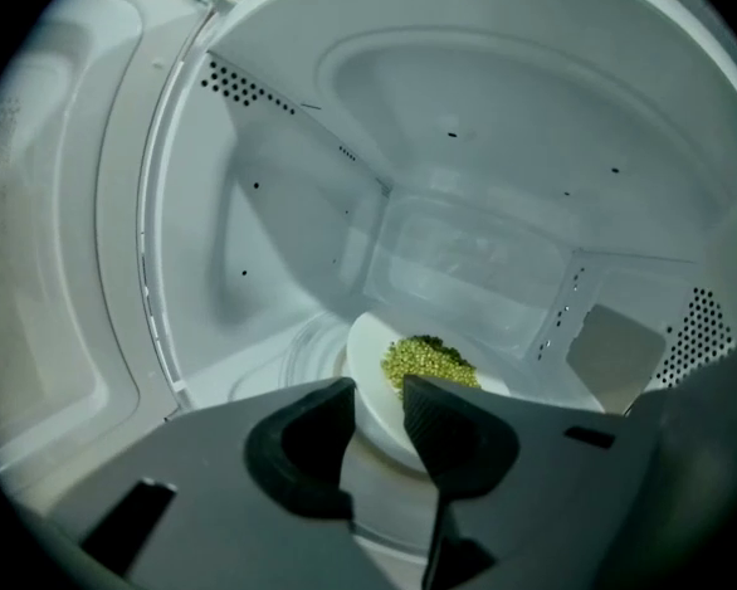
Going by depth from the camera, is the spot at pixel x=318, y=172 the nearer one relative to the spot at pixel x=530, y=289?
yes
Distance of the spot at pixel x=318, y=133 from camera < 4.8cm?
no
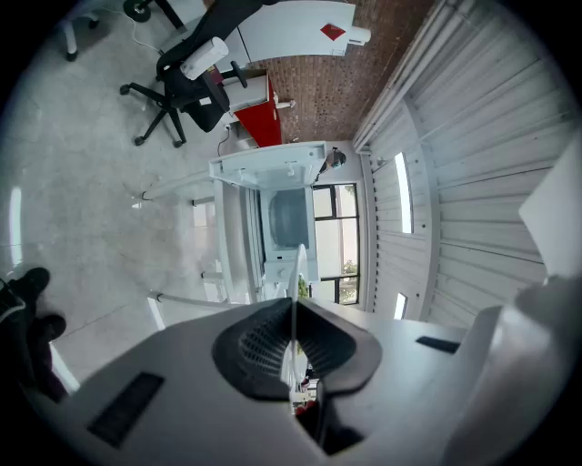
Going by depth from the camera, is the spot at pixel x=236, y=144 the nearer one relative to the spot at pixel x=313, y=128?
yes
Distance of the spot at pixel x=256, y=268 from camera < 33cm?
no
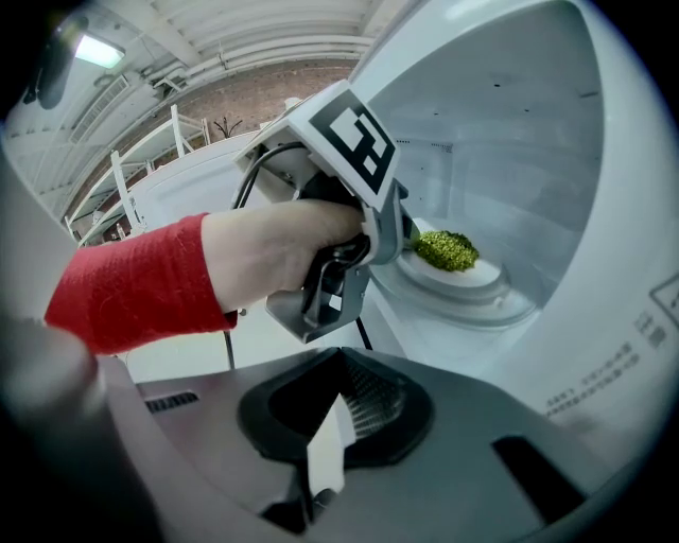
Going by depth from the camera, is the spot at pixel x=472, y=191 the nearer one relative to the spot at pixel x=225, y=235?
no
Distance of the spot at pixel x=368, y=229 from camera < 15cm?
yes
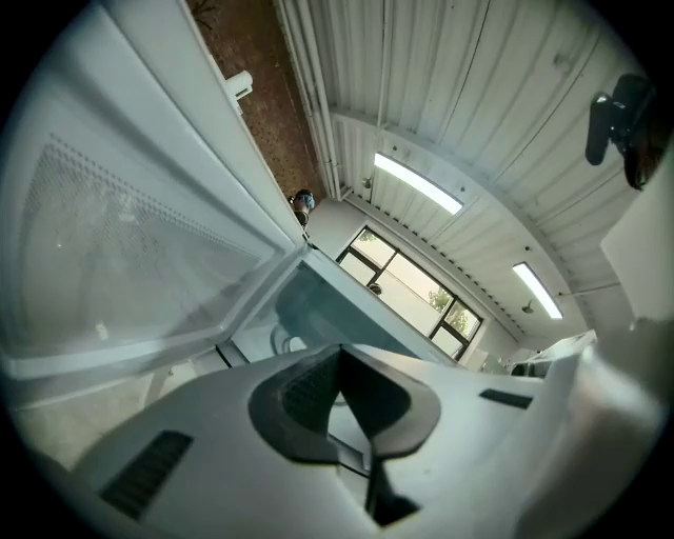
Going by depth from the camera, is the spot at pixel x=325, y=205 the nearer one relative to the spot at pixel x=418, y=176?
no
Distance of the spot at pixel x=383, y=237 from camera < 700cm?
yes
